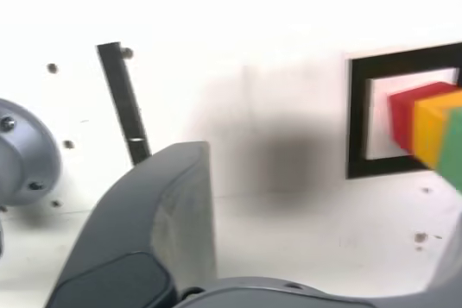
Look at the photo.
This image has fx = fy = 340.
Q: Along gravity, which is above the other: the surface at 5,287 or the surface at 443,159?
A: surface at 443,159
